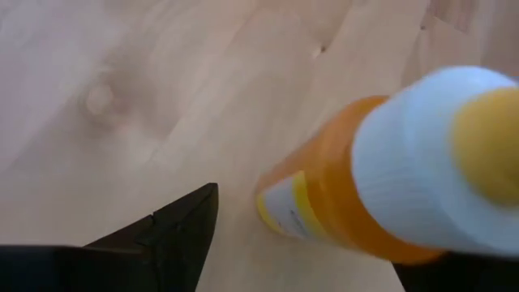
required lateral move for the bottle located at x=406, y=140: right
